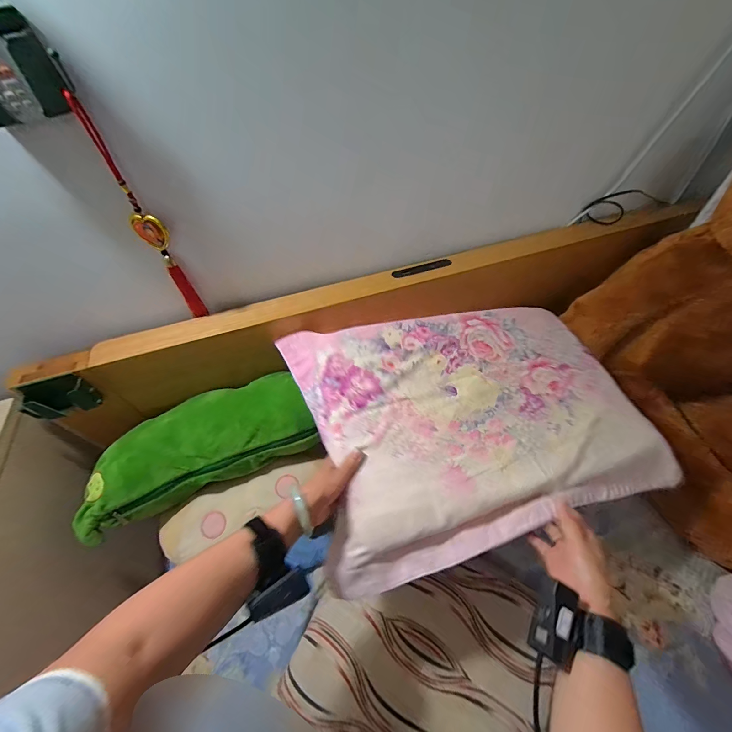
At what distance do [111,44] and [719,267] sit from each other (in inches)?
42.23

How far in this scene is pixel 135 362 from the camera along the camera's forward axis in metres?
0.61

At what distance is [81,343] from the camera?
31.85 inches

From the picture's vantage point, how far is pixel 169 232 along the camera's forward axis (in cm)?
52.5

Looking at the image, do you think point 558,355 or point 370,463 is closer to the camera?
point 370,463

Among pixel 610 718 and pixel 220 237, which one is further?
pixel 220 237

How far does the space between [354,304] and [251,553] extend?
46.6 cm

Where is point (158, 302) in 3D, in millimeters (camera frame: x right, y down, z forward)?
(-602, -185, 959)

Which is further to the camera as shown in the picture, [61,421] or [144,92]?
[61,421]

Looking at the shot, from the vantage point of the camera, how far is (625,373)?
30.80 inches

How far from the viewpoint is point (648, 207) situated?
817 mm

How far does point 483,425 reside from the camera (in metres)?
0.54

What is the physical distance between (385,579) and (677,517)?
2.254 feet

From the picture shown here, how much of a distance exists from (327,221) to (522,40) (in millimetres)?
741

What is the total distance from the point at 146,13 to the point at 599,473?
1.00m

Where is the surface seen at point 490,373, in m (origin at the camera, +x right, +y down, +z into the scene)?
(0.228, 0.015, 0.603)

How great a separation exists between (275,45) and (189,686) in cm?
126.9

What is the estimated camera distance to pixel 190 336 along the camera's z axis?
628mm

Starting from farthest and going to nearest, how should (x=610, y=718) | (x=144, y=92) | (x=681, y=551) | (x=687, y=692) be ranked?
(x=681, y=551) > (x=687, y=692) > (x=144, y=92) > (x=610, y=718)

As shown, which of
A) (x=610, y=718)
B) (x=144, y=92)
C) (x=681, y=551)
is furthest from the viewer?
(x=681, y=551)

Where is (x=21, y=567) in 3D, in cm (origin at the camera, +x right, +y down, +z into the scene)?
(-61.8, 36.1, 59.1)

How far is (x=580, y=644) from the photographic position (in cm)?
32.7

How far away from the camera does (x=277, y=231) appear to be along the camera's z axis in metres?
0.79
